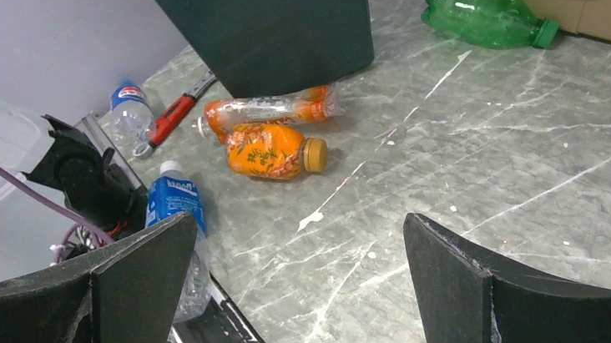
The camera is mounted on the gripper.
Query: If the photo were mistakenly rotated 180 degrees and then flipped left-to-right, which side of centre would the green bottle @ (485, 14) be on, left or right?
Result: right
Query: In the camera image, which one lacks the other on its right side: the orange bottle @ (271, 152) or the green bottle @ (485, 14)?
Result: the green bottle
